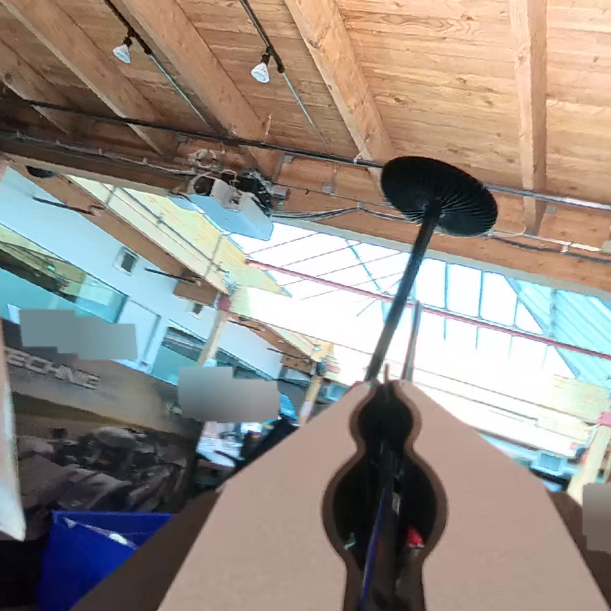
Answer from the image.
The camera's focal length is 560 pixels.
how far away is pixel 436,471 from the camera in this shot
About 92 mm.
how far away is pixel 536,560 from the camera in this shot
About 70 mm.
how far away is pixel 526,154 from the camera in this shot
About 3680 mm.
how far away is pixel 59,414 from the camera in this shot
About 576 mm.
how far away is pixel 538,507 from the camera in this shot
About 81 mm.
how far away is pixel 379,130 from the camera in this shot
About 4573 mm.
Checking: how far is pixel 379,13 from my camera right now?
Depth: 3694 mm.
